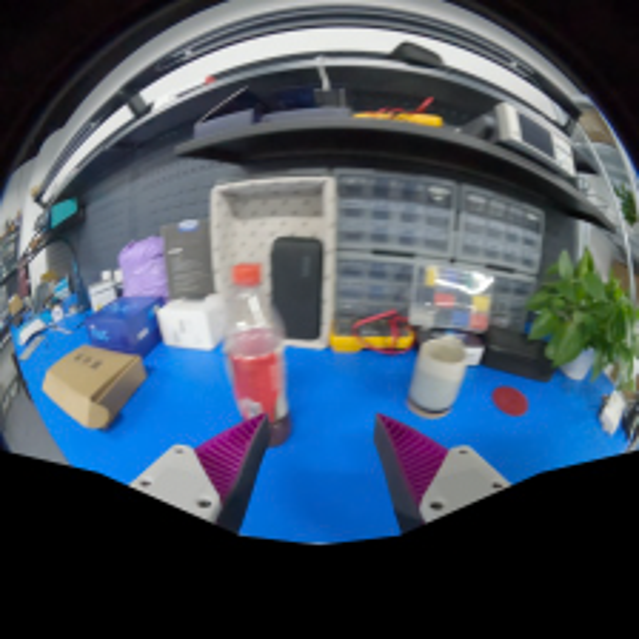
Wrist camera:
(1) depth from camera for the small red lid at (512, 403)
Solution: Its depth is about 33.6 centimeters.
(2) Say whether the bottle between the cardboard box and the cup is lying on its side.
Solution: No, it's standing upright.
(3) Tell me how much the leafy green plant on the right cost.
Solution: I can't tell the plant's price from a photo.
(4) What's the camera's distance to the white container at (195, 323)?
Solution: Close to 50.9 centimeters.
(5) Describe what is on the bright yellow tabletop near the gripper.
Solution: The tabletop is blue, not yellow; a bottle of red liquid and a cup are on it.
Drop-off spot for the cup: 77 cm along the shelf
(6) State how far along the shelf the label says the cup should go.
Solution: 77 cm
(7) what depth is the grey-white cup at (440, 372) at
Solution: I'd estimate 30.7 centimeters.
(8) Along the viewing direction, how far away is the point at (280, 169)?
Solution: About 58.5 centimeters.
